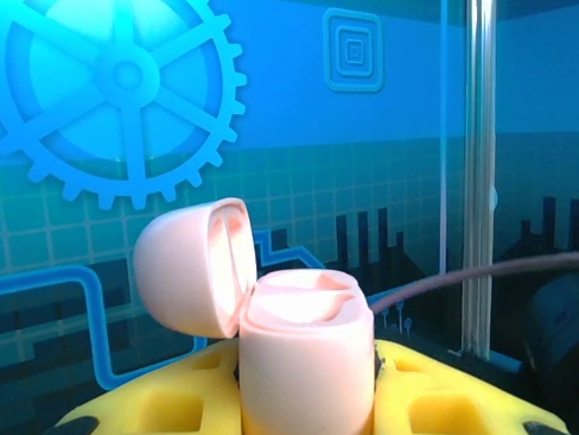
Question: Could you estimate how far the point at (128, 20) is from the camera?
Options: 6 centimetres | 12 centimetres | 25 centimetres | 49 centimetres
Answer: 49 centimetres

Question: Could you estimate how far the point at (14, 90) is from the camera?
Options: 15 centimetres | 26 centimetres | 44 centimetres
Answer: 44 centimetres

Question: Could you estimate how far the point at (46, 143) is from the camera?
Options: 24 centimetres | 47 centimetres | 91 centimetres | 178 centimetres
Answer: 47 centimetres

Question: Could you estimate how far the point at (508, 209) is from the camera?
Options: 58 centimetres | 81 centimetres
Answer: 81 centimetres

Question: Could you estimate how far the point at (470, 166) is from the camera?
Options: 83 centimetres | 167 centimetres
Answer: 83 centimetres

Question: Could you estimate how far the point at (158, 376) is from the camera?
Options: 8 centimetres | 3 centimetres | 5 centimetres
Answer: 8 centimetres

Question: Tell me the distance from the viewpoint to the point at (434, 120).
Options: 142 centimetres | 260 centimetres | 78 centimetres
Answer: 78 centimetres

